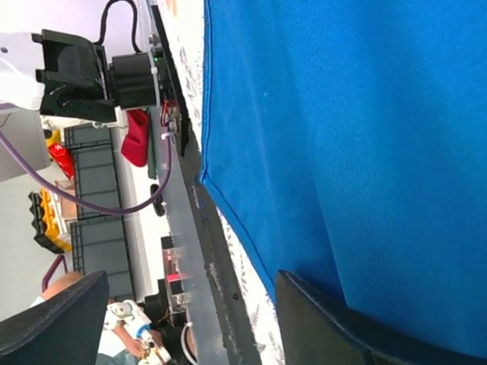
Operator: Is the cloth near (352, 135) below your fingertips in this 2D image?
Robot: no
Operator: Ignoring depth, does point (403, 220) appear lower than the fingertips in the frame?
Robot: no
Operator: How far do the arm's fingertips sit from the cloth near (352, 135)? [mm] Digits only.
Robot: 78
